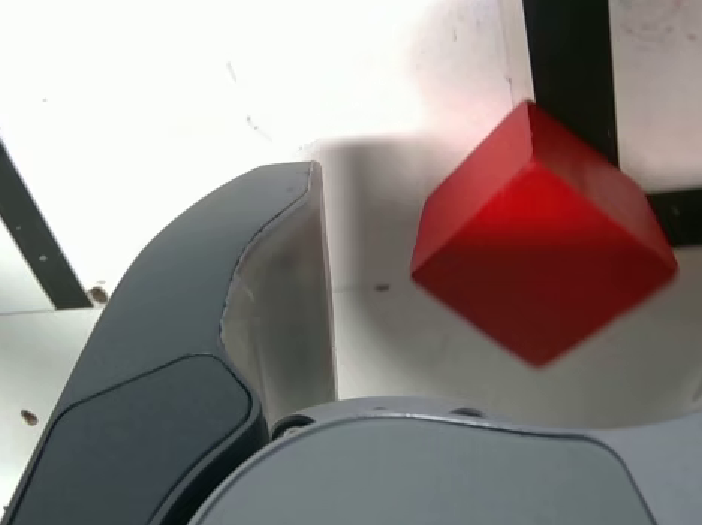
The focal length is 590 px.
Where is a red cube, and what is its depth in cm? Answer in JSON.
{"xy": [542, 238], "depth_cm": 12.1}
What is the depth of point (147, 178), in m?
0.191
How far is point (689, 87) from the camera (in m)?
0.136
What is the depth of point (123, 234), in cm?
20.6
